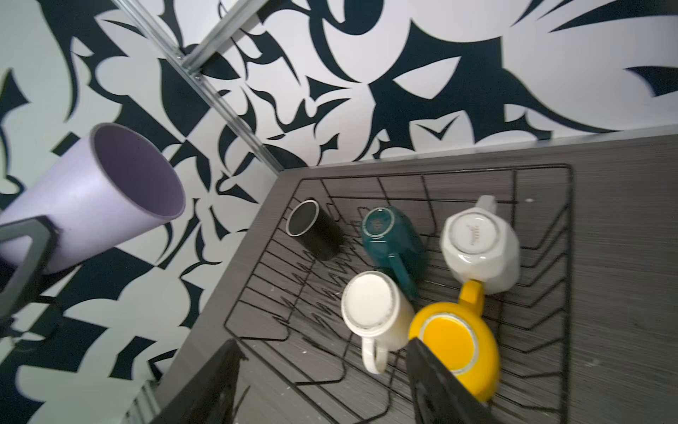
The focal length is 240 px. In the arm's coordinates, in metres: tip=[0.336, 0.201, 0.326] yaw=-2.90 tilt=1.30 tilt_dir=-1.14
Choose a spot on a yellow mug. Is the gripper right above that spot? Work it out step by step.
Yellow mug: pixel (455, 341)
Where the gripper would land: (466, 423)
Offset right in the picture ≈ 0.030 m (as if seen from straight overhead; perspective puts the point's pixel left of the landing spot)
Offset up in the picture ≈ 0.047 m
Picture right, in the arm's axes = (cos(yaw), sin(yaw)) = (cos(-2.90), sin(-2.90)) = (-0.971, -0.239)
Picture up, in the arm's axes = (-sin(yaw), cos(yaw)) = (0.239, -0.971)
Move = offset right · picture right + offset up · picture up = 0.030 · (-0.971, -0.239) + 0.047 · (0.239, -0.971) = (-0.018, -0.053) m
Goal = tip + move = (0.336, 0.201) + (-0.018, -0.053) = (0.318, 0.148) m
Length of the move = √((-0.018)² + (-0.053)²) = 0.056 m
Lined up (within 0.02 m)? 0.056 ≥ 0.02, so no
